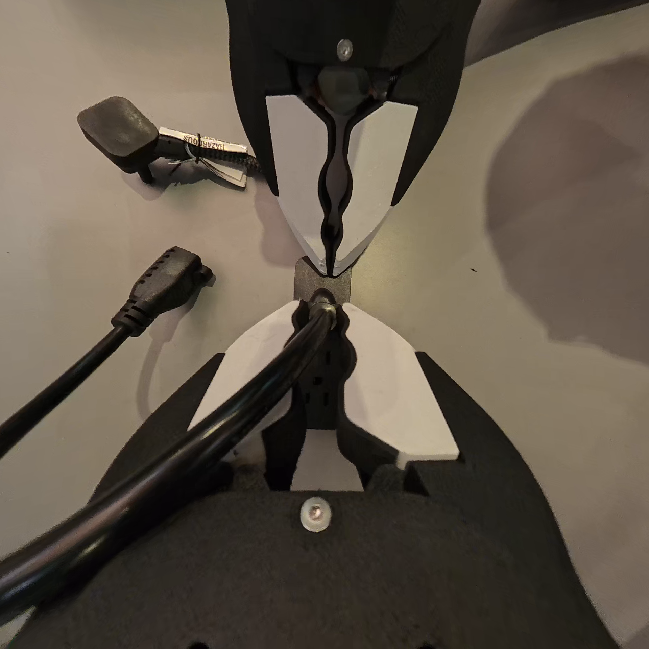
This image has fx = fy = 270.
Guess how far point x=622, y=102 is from the lens. Roughly is fine. Don't use digits.
Answer: twenty centimetres
So how far away from us is point x=548, y=347 in this picture? Roughly is fine. Don't use digits.
Answer: twenty-one centimetres
How far does point x=392, y=273 lie from the point of view of this shot? Roughly is fine. Don't use digits.
Answer: twenty-one centimetres
Less than 30 centimetres from the camera: is that where point x=190, y=59 is?
Answer: yes
I want to know how far point x=302, y=263 is from the camera. Roughly is fine. Don't use digits.
Answer: nineteen centimetres
